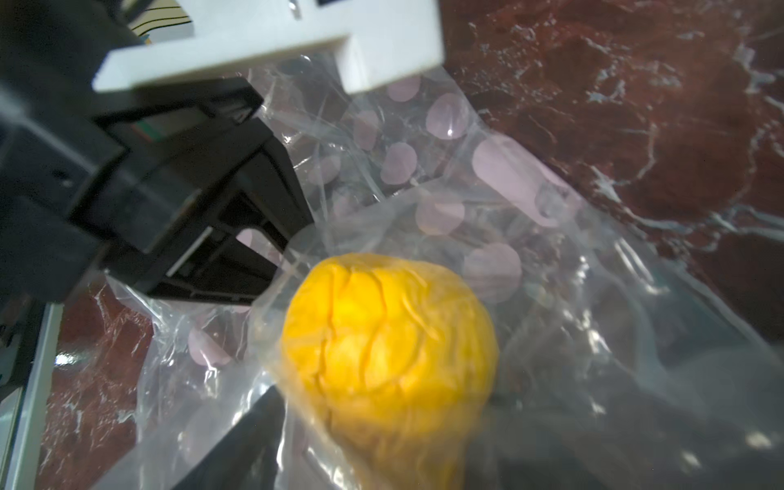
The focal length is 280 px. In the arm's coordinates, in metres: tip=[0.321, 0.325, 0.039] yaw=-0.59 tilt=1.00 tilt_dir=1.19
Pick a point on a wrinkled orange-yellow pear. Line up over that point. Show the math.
Wrinkled orange-yellow pear: pixel (390, 348)
Spot straight below the gripper: (386, 398)
Gap right in the image: about 0.011 m
Gap up in the image: about 0.011 m
Image right, in the arm's axes = (cos(yaw), sin(yaw)) = (cos(-0.59), sin(-0.59)) = (0.831, -0.556)
Image up, in the arm's axes = (-sin(yaw), cos(yaw)) = (0.556, 0.831)
Move = gap right * image right + gap up * image up = 0.011 * (0.831, -0.556) + 0.011 * (0.556, 0.831) = (0.015, 0.003) m
Goal = tip + move = (0.321, 0.325) + (0.015, 0.003) = (0.336, 0.328) m
Distance to move = sqrt(0.015^2 + 0.003^2) = 0.015 m
Lined up to begin with (within 0.02 m)? 0.015 < 0.02, so yes
